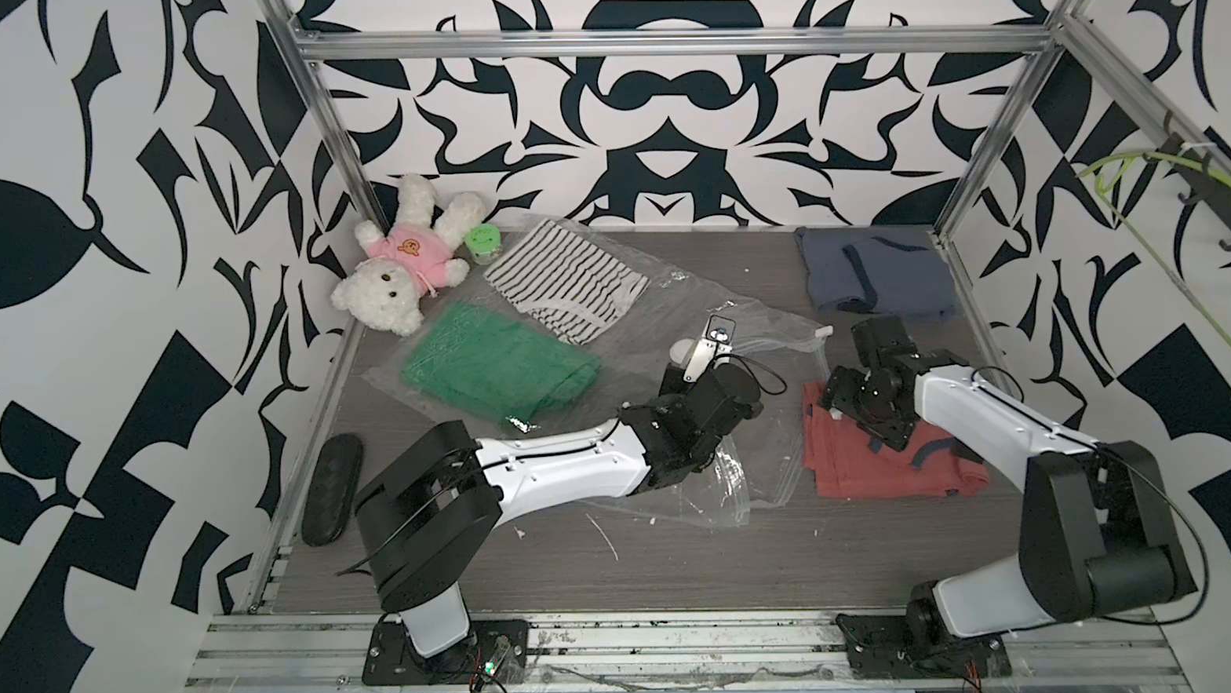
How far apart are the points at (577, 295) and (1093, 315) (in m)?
0.819
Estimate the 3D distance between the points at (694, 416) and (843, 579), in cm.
38.7
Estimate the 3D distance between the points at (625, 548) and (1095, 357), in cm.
73.9
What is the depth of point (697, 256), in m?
1.166
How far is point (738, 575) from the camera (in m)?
0.820
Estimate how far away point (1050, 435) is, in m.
0.503
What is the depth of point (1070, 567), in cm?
44.2
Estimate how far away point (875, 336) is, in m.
0.749
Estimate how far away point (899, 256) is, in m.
1.160
